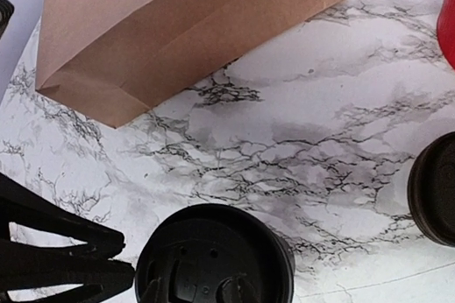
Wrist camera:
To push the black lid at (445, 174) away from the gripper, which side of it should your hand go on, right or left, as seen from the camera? left
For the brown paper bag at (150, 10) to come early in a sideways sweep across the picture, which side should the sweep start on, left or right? left
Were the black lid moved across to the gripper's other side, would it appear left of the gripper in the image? yes
